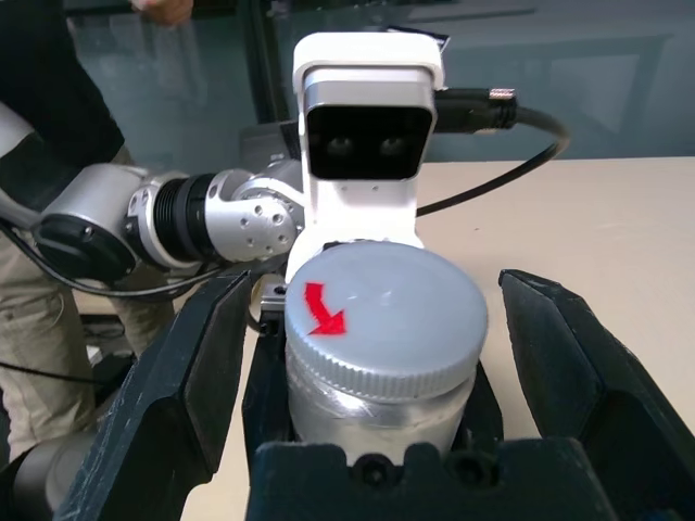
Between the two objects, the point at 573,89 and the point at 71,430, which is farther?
the point at 573,89

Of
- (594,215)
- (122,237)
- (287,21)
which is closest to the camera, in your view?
(122,237)

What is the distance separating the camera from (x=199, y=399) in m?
0.086

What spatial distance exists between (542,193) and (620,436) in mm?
552

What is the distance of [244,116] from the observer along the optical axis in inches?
43.40

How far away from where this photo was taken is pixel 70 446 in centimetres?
41.5

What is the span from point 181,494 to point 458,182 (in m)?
0.601

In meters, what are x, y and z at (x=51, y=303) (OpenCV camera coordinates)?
(-0.425, 0.065, 0.627)

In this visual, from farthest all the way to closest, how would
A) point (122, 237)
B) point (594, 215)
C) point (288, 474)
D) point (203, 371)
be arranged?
1. point (594, 215)
2. point (122, 237)
3. point (203, 371)
4. point (288, 474)

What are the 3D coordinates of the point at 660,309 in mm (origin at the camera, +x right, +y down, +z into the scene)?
(270, 42, 356)

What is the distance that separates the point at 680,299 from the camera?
1.202ft

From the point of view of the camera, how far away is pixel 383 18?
929 mm

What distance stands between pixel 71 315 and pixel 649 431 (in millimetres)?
775

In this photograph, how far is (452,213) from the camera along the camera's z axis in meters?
0.540

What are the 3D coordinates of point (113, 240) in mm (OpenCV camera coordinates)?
(-151, -13, 285)

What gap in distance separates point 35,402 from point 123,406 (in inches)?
28.86

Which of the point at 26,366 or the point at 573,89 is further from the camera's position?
the point at 573,89

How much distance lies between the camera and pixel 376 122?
0.513ft

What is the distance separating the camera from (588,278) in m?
0.404

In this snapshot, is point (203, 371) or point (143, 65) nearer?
point (203, 371)

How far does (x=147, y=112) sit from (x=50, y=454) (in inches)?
37.57

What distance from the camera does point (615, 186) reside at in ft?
1.878

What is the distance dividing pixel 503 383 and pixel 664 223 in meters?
0.327
